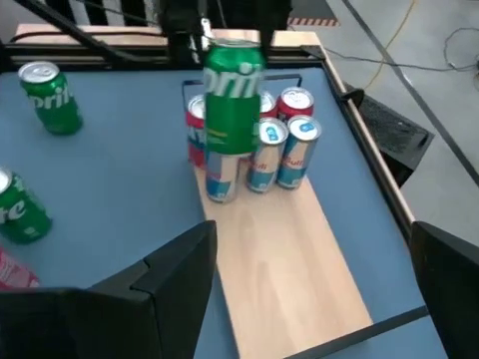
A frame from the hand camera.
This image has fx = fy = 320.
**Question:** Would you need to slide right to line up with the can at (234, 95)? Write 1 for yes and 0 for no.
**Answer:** 0

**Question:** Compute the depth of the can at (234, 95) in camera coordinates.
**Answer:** ~34.7 centimeters

